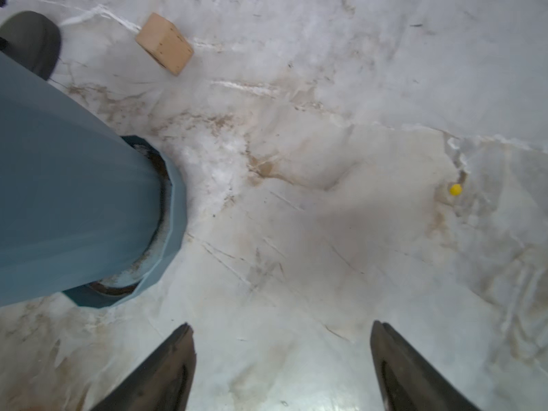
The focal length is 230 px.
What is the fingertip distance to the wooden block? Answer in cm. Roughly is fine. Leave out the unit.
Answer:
23
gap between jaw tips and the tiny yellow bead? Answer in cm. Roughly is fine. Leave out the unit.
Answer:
13
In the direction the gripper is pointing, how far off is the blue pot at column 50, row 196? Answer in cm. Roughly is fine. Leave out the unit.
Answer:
4
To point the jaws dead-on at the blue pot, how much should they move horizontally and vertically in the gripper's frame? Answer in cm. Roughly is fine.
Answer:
11 to the left; 4 up
